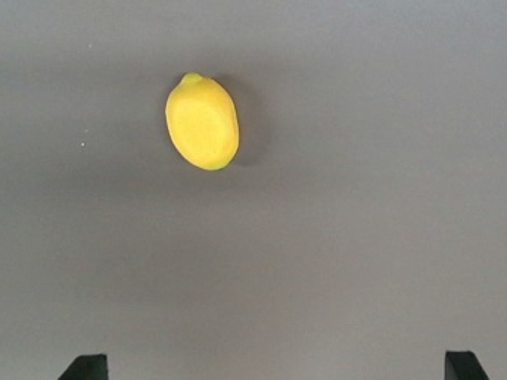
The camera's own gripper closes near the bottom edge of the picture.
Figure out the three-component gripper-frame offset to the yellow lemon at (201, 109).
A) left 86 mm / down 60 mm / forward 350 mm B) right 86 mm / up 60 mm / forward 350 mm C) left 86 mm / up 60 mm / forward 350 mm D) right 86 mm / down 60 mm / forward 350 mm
C

